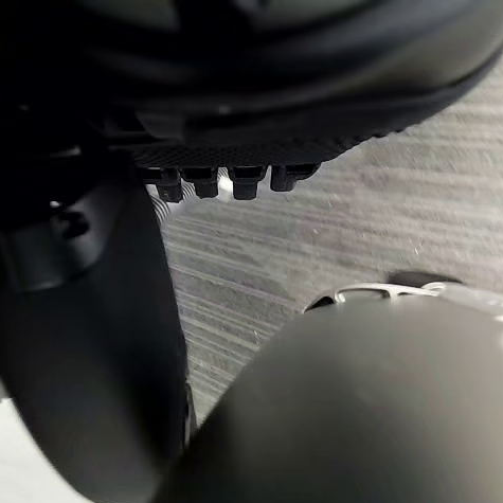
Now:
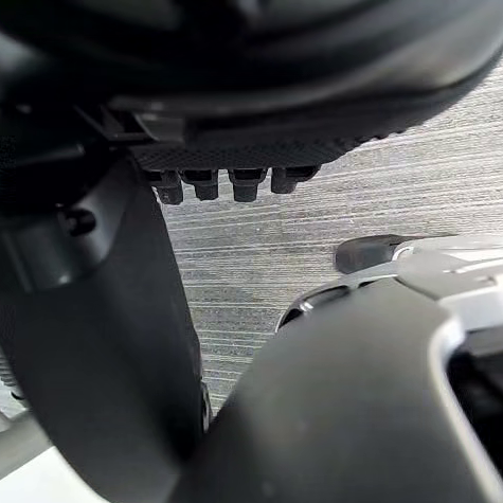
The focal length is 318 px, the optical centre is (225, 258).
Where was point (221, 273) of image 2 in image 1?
[263, 265]
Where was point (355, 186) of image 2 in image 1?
[427, 220]
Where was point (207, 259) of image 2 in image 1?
[253, 248]
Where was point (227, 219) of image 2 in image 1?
[284, 215]
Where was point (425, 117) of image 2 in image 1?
on the gripper
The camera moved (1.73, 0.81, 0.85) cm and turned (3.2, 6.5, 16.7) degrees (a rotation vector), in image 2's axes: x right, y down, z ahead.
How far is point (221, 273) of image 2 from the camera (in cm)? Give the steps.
Same point in image 1: (263, 265)
Lens distortion: small
Without the rotation = (263, 265) rotated by (-3.2, -6.5, -16.7) degrees = (230, 276)
Parallax in x = 230 - 221 = 9 px, too small to triangulate
Estimated depth: about 64.4 cm
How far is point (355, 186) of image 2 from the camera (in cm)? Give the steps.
Same point in image 1: (427, 220)
Lens distortion: small
Without the rotation = (427, 220) rotated by (-3.2, -6.5, -16.7) degrees = (363, 192)
Parallax in x = 363 - 355 = 8 px, too small to triangulate
Estimated depth: about 55.1 cm
